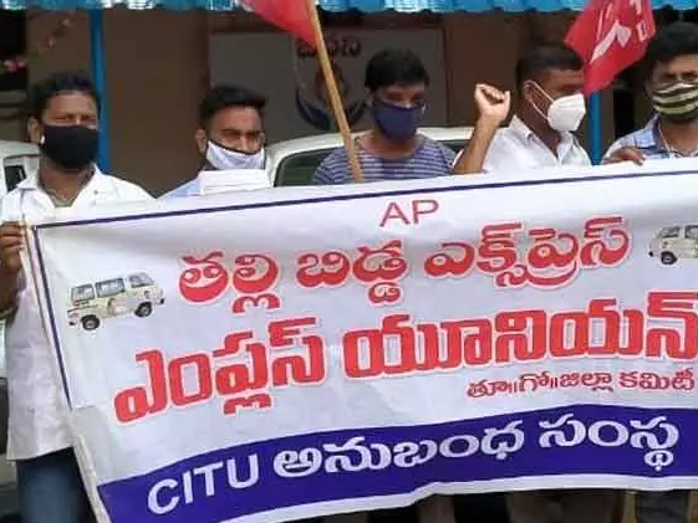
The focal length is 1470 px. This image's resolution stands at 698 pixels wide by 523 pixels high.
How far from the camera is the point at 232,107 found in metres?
4.86

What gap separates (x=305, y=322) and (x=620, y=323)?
1.00 m

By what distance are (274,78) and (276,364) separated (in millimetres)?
7457

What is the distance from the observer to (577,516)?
4882 mm

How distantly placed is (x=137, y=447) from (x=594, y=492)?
5.06 feet

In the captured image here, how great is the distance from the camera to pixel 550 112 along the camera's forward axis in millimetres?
4935

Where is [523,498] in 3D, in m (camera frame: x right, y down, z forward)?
(0.57, 0.78, 4.86)

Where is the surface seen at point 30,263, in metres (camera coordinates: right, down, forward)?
(-0.89, 0.01, 4.11)

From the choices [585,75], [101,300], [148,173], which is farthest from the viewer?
[148,173]

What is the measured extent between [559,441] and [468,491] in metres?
0.33

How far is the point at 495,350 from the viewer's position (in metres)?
4.59

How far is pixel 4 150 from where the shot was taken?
20.2 feet

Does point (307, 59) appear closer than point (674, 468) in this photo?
No

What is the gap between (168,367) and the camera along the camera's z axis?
4331mm

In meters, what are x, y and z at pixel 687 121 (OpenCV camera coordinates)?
(1.11, -0.46, 4.81)

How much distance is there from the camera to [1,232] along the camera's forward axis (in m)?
4.08

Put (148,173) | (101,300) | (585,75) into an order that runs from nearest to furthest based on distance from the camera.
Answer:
(101,300)
(585,75)
(148,173)

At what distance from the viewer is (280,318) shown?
444 cm

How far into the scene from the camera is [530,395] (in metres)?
4.61

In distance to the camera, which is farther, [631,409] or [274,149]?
[274,149]

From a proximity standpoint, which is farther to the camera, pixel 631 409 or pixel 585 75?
pixel 585 75

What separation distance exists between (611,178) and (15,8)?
491 cm

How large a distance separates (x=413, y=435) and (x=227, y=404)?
0.60 meters
